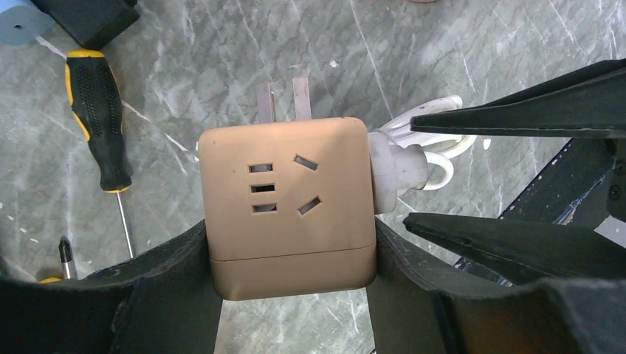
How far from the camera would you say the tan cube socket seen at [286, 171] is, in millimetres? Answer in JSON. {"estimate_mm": 100}
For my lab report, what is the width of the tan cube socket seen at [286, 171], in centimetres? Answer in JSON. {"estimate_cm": 5.4}
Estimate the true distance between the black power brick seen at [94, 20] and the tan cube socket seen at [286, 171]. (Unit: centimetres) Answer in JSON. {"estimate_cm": 14.9}
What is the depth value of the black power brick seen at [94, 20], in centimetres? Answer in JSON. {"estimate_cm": 16.6}
